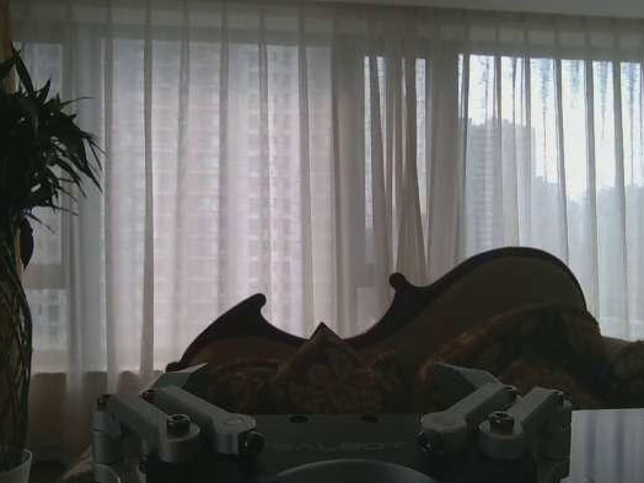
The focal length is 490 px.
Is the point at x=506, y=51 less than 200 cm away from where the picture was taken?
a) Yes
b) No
b) No
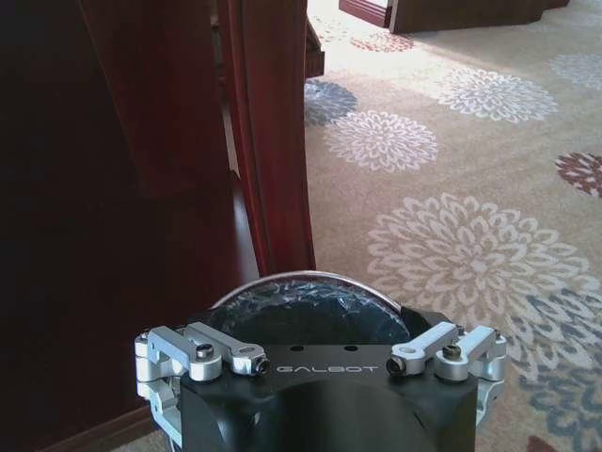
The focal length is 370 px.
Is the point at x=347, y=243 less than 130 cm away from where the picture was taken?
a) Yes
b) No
a) Yes
